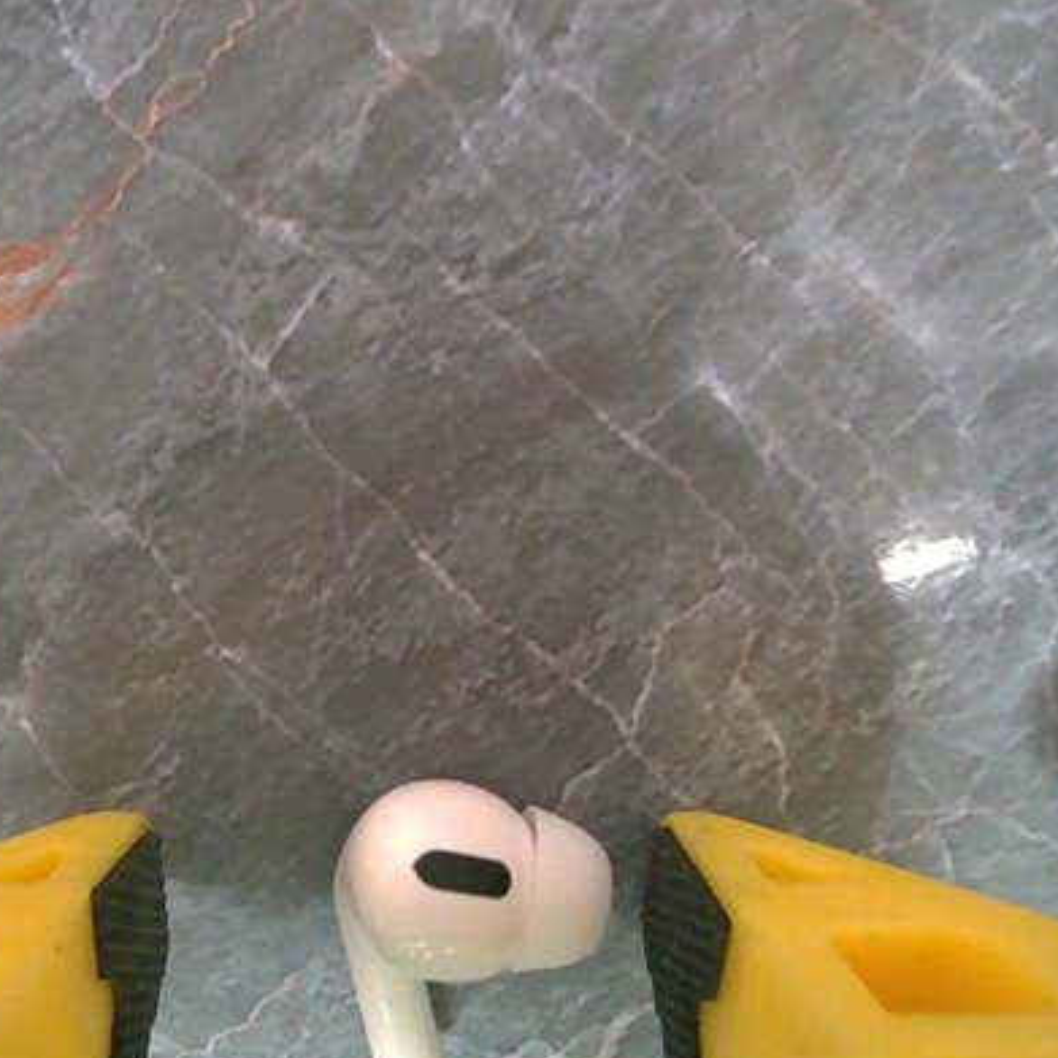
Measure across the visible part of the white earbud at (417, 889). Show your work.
Real size: about 1.6 cm
Opposite edges: (357, 824), (494, 973)
Apparent size = sqrt((494 - 357)^2 + (973 - 824)^2) = 202 px
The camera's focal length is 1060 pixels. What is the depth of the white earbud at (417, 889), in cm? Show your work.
Depth = focal length * real size / apparent size = 1060 * 1.6 / 202 = 8.4 cm
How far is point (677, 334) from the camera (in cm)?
8.2
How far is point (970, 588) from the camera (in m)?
0.084
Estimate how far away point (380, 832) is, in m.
0.084
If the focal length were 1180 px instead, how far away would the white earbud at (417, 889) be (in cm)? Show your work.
Depth = focal length * real size / apparent size = 1180 * 1.6 / 202 = 9.3 cm
